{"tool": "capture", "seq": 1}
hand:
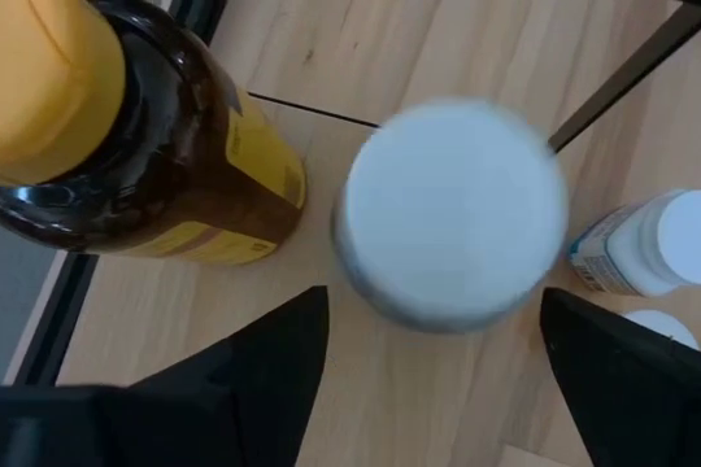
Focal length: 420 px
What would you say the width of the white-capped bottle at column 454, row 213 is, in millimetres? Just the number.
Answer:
50
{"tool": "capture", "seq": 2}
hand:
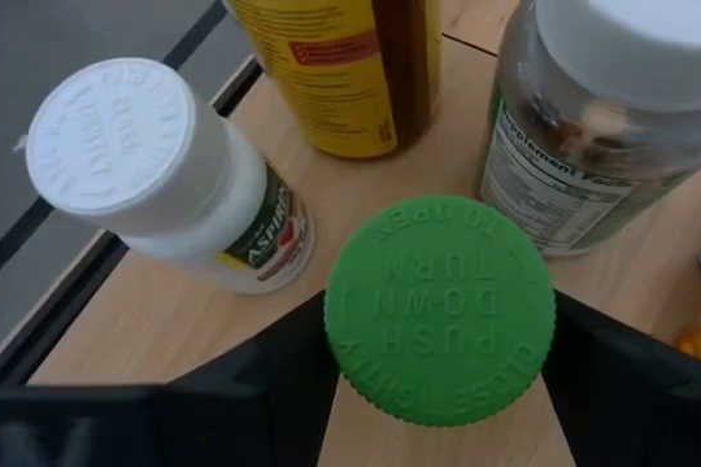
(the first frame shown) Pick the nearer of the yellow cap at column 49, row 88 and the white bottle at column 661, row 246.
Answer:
yellow cap
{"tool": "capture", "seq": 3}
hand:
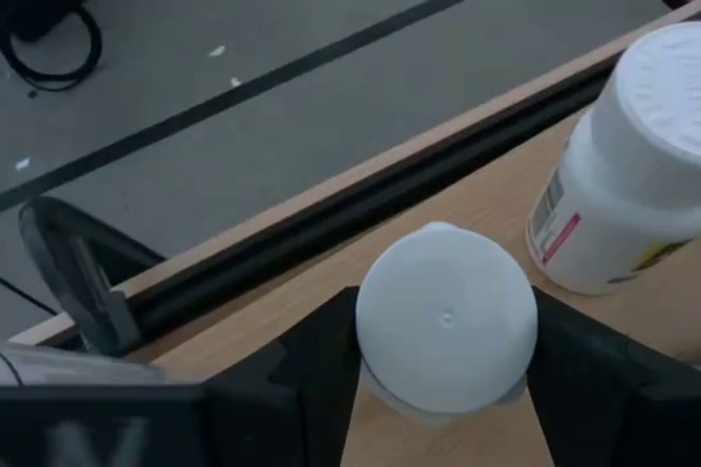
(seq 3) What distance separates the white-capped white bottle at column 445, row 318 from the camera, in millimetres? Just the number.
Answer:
86
